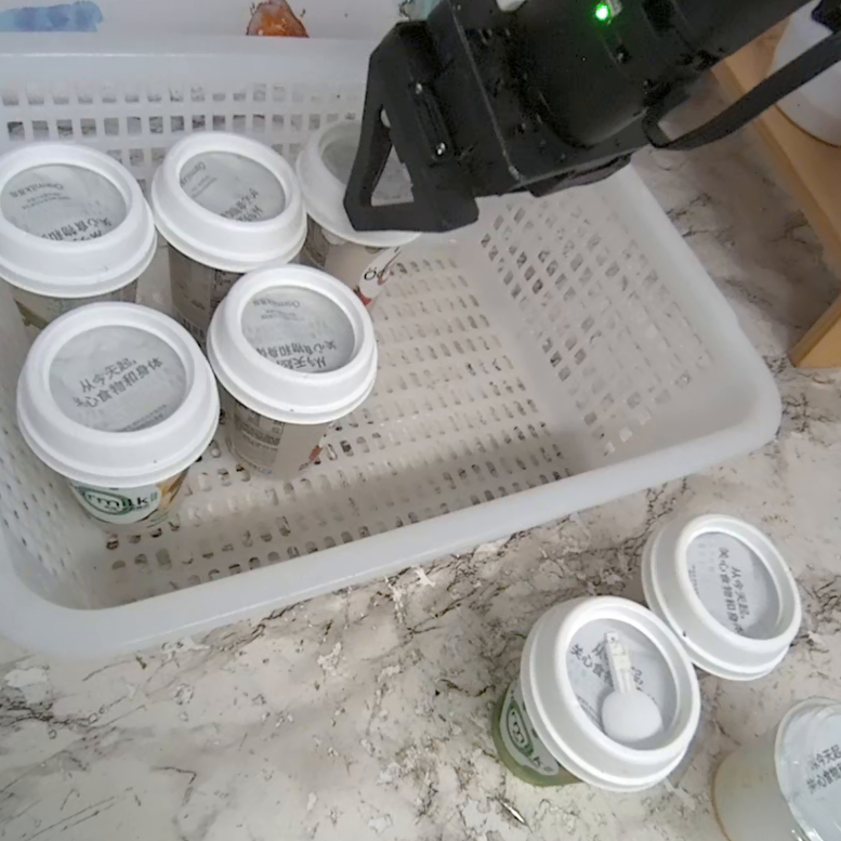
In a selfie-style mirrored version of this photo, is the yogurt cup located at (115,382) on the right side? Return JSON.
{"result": "yes"}
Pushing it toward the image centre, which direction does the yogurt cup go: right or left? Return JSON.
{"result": "right"}
